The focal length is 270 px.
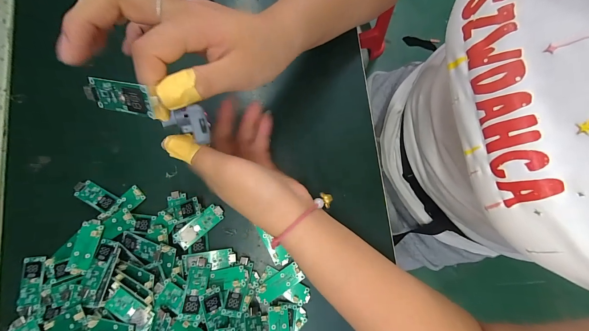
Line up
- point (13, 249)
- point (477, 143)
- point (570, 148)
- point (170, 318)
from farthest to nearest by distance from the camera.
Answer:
1. point (13, 249)
2. point (170, 318)
3. point (477, 143)
4. point (570, 148)

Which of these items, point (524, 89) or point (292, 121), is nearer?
point (524, 89)

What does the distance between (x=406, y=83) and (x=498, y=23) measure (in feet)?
0.824

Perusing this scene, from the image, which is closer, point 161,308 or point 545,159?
point 545,159

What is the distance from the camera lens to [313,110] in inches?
12.17

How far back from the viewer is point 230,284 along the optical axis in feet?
0.840

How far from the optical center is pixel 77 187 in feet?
0.910

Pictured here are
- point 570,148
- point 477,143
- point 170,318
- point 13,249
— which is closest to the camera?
point 570,148

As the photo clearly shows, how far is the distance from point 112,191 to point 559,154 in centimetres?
36.3

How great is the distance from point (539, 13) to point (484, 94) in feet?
0.157

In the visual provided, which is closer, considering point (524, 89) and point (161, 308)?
point (524, 89)

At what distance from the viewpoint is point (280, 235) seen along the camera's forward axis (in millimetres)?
197

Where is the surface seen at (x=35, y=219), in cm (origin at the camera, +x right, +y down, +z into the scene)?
(-26.6, 5.5, 27.7)

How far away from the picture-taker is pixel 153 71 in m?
0.152

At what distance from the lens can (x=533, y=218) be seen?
159 mm

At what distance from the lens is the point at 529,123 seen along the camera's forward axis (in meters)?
0.155

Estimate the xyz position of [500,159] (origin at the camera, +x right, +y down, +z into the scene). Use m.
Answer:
(0.129, -0.004, 0.170)

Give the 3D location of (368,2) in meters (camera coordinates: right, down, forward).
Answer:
(0.074, -0.162, 0.268)

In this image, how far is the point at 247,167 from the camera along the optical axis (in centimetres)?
19.3

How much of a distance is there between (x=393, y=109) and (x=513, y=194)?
0.849 ft

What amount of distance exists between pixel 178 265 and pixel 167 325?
50 millimetres

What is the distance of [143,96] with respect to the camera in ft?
0.490

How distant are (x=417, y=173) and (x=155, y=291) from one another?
0.315 m
